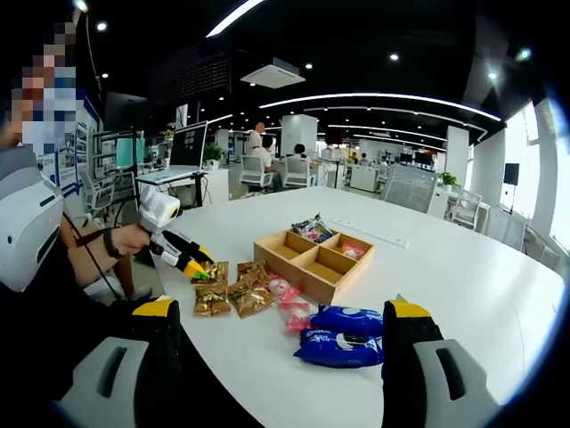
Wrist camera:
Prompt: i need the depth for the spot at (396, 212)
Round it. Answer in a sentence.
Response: The range from the camera to the spot at (396, 212) is 84 centimetres.

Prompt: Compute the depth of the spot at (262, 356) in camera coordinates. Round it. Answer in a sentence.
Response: The picture puts the spot at (262, 356) at a depth of 19 centimetres.

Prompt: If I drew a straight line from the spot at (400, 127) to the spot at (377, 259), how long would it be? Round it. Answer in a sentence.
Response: The direct distance between the spot at (400, 127) and the spot at (377, 259) works out to 655 centimetres.

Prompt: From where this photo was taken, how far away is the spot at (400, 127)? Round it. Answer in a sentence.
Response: From the viewpoint of this photo, the spot at (400, 127) is 482 centimetres away.

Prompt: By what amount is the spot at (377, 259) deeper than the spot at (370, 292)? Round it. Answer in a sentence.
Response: Behind the spot at (370, 292), at a greater camera distance, sits the spot at (377, 259), by 11 centimetres.

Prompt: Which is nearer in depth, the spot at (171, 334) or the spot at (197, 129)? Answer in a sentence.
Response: In the comparison between the spot at (171, 334) and the spot at (197, 129), the closer to the camera is the spot at (171, 334).

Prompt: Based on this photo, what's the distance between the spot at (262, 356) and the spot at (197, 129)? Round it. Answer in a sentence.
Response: The 3D distance between the spot at (262, 356) and the spot at (197, 129) comes to 95 centimetres.

